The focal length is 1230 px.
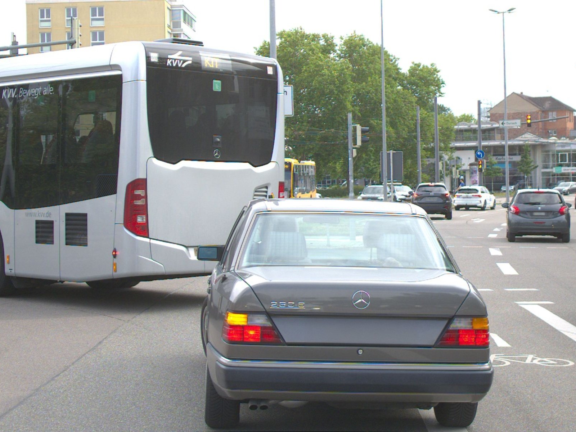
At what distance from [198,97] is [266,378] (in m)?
8.29

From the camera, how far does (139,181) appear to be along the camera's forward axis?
14239 millimetres

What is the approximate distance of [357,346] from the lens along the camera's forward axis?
6571 mm

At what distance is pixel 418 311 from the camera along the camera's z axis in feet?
21.6

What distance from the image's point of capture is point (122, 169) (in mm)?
14496

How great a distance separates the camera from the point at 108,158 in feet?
48.9

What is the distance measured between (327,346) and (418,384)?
527 mm

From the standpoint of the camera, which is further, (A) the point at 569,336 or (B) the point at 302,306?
(A) the point at 569,336

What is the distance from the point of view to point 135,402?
345 inches

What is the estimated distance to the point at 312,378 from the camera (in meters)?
6.52

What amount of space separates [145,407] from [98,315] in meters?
5.89

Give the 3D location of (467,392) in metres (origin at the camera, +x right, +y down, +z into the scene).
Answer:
(0.94, 0.93, 6.51)

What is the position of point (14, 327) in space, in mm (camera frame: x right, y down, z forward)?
(-2907, 1181, 13149)

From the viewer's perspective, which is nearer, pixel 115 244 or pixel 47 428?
pixel 47 428

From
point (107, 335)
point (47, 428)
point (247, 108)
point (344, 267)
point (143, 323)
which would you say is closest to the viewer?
point (344, 267)

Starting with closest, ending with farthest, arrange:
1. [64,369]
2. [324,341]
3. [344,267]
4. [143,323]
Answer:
[324,341] < [344,267] < [64,369] < [143,323]

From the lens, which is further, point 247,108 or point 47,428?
point 247,108

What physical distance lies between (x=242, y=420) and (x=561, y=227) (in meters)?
26.7

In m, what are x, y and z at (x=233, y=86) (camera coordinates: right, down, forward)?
(-0.66, -1.57, 14.98)

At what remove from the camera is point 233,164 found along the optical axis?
593 inches

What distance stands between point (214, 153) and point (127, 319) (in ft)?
7.28

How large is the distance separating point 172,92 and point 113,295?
374 cm

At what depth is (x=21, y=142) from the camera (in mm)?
16715
